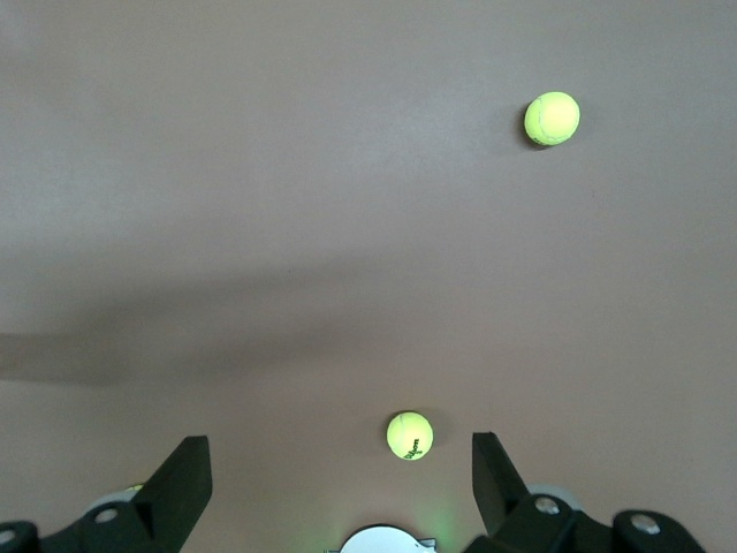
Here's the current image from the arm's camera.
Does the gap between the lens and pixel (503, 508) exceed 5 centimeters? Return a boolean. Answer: true
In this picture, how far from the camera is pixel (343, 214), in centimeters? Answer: about 63.1 centimeters
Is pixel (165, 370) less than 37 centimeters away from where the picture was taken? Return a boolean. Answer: false
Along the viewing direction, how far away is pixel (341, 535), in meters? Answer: about 0.731 meters
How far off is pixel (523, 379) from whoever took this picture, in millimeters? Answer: about 676 millimeters
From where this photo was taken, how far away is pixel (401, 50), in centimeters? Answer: about 58.9 centimeters
